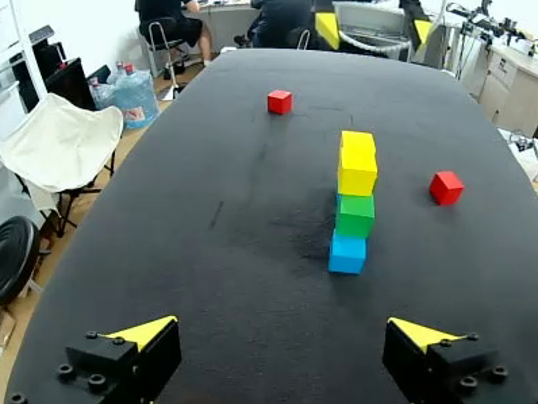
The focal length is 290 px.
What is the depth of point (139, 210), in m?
0.323
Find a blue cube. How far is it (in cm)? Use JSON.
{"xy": [346, 249], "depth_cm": 24.8}
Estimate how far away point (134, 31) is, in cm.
206.1
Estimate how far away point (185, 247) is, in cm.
28.7
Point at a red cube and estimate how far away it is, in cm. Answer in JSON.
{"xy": [446, 188], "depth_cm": 30.1}
